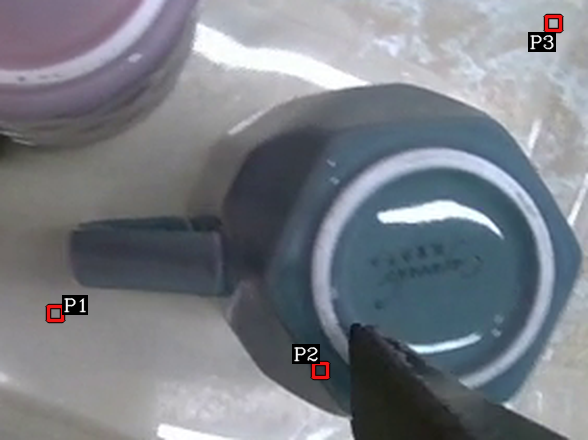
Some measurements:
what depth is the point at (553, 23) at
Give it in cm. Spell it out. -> Twenty-eight centimetres
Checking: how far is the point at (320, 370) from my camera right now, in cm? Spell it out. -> Sixteen centimetres
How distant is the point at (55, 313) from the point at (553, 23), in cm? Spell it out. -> Nineteen centimetres
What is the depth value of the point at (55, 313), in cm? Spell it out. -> Twenty-five centimetres
